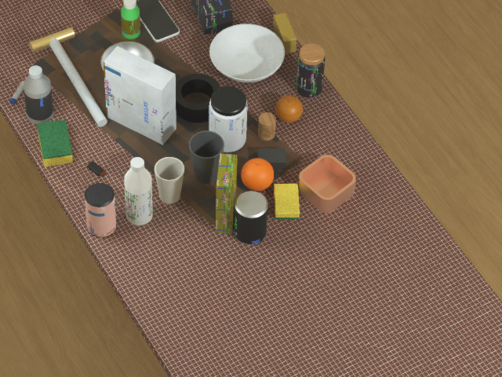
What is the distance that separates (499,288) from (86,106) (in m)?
1.316

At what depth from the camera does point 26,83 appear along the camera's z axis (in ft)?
13.304

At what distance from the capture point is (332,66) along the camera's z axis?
524.2 centimetres

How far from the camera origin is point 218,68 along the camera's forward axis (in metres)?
4.192

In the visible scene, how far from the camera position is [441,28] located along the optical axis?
5.345 meters

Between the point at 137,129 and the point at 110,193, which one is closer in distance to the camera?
the point at 110,193

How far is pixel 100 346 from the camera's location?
15.199ft

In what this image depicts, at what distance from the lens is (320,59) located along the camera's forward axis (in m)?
4.107

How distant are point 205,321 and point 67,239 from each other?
3.627ft

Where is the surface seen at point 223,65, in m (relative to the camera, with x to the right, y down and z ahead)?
(-0.065, -0.297, 4.251)

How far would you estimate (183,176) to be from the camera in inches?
155.47

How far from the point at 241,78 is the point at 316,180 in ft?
1.149

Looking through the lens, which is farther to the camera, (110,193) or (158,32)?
(158,32)

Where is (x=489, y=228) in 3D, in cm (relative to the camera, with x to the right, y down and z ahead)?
(66.3, 11.3, 489.7)

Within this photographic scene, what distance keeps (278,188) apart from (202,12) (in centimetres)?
53.2

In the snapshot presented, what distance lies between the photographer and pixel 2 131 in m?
5.059
